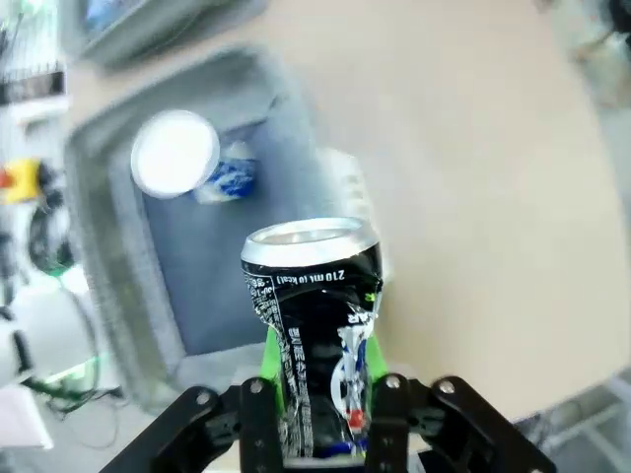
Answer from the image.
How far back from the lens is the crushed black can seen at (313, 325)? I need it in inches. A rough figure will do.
4 in
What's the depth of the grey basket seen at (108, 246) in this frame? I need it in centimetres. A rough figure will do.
30 cm
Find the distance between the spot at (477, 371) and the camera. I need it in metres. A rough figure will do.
0.31 m
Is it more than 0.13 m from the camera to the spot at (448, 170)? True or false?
True
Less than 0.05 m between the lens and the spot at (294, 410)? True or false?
False
